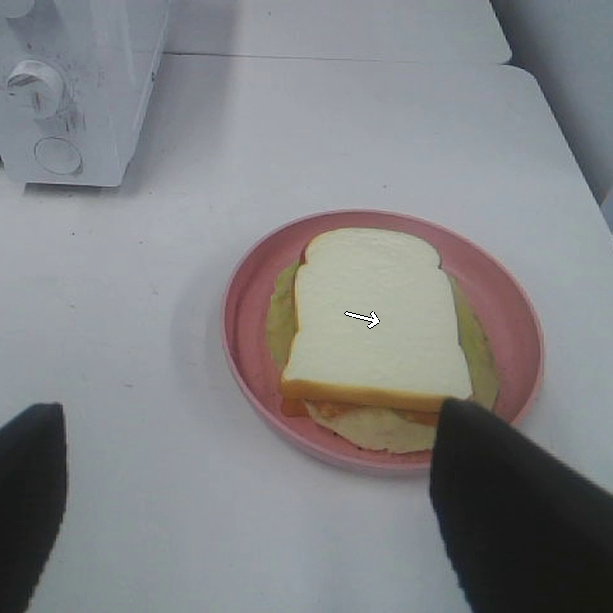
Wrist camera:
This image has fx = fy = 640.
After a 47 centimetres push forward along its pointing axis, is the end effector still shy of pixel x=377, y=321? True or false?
false
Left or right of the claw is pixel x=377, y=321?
right
